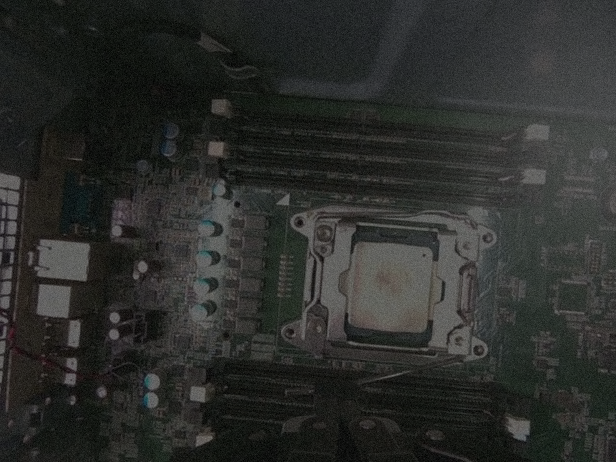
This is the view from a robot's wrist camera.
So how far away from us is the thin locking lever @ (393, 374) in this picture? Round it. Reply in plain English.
It's about 19 centimetres away.
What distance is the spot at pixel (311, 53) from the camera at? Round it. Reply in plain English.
About 16 centimetres.
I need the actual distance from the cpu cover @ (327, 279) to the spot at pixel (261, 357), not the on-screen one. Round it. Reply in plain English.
It comes to 5 centimetres.
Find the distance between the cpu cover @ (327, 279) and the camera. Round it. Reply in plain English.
It's about 19 centimetres away.
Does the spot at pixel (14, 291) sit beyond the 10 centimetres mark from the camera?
Yes
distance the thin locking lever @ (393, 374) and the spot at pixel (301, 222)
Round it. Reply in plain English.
I get 9 centimetres.
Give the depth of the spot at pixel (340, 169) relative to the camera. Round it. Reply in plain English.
The camera is 19 centimetres from the spot at pixel (340, 169).
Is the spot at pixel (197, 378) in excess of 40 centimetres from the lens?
No
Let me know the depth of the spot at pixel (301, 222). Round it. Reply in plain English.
Depth: 19 centimetres.
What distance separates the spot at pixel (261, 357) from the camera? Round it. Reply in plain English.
I'd estimate 19 centimetres.
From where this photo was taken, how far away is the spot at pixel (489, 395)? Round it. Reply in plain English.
18 centimetres or so.
